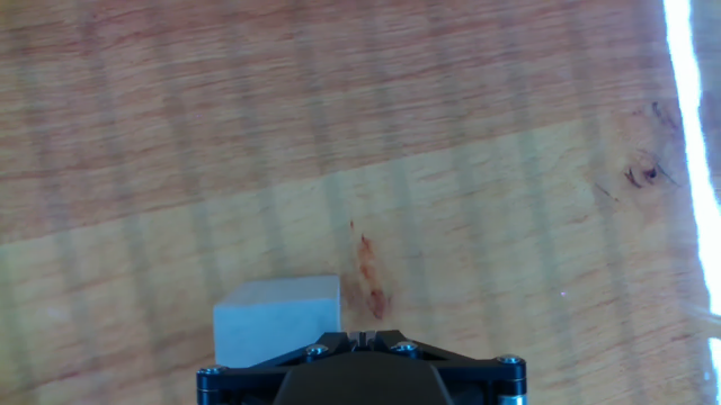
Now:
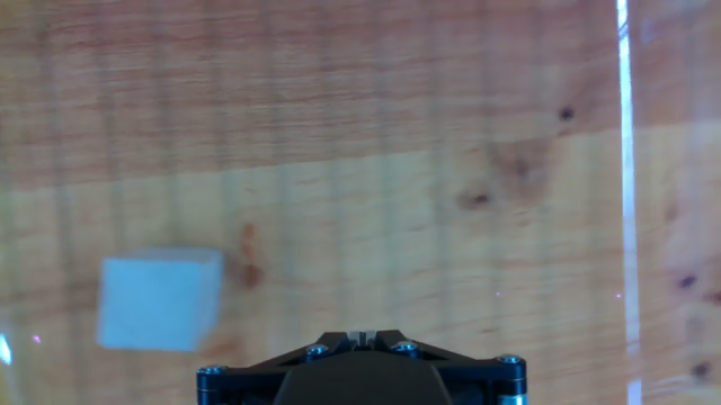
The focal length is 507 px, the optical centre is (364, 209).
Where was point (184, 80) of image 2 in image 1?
[267, 67]
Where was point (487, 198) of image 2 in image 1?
[657, 172]
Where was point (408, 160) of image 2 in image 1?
[555, 134]
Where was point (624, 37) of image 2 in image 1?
out of view
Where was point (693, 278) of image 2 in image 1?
out of view
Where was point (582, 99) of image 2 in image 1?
out of view
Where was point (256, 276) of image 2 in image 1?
[383, 303]
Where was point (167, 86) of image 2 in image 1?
[247, 77]
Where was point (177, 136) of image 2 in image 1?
[266, 138]
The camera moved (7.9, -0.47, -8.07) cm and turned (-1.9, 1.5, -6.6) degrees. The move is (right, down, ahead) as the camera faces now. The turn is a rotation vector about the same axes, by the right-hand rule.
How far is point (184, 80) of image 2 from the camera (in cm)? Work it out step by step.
Same point in image 1: (267, 67)
Lens distortion: small
Without the rotation = (267, 67) rotated by (1.9, -1.5, 6.6) degrees = (270, 37)
Shift in x = 270 - 184 = 86 px
Pixels from centre = 270 - 364 = -94 px
Depth = (focal length × move right - pixels from centre × move ahead) / shift = (507 × 7.9 - (-94) × (-8.07)) / 86 = (4005.3 - 758.58) / 86 = 3246.72 / 86 = 37.8 cm
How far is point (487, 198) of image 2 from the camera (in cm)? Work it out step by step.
Same point in image 1: (657, 172)
Lens distortion: small
Without the rotation = (657, 172) rotated by (1.9, -1.5, 6.6) degrees = (643, 189)
Shift in x = 643 - 487 = 156 px
Pixels from centre = 643 - 364 = 279 px
Depth = (focal length × move right - pixels from centre × move ahead) / shift = (507 × 7.9 - 279 × (-8.07)) / 156 = (4005.3 - (-2251.53)) / 156 = 6256.83 / 156 = 40.1 cm
